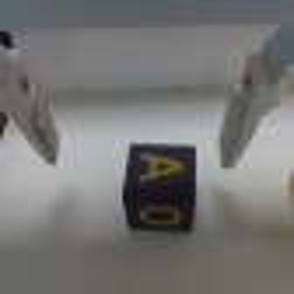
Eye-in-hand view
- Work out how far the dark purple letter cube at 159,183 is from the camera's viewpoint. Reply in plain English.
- The dark purple letter cube at 159,183 sits about 7 inches away.
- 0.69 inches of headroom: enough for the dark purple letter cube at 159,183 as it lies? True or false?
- False
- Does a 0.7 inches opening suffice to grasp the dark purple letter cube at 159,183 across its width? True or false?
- False
